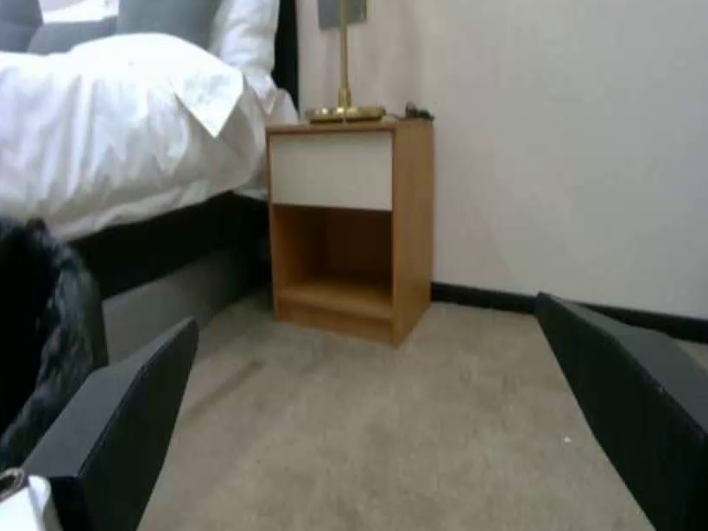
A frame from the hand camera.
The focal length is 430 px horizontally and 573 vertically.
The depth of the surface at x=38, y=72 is 70.0 cm.
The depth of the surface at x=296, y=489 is 69.3 cm.
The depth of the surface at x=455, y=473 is 72.1 cm.
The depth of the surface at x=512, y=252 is 126.0 cm.
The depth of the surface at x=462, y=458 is 75.0 cm.
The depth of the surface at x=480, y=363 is 103.9 cm.
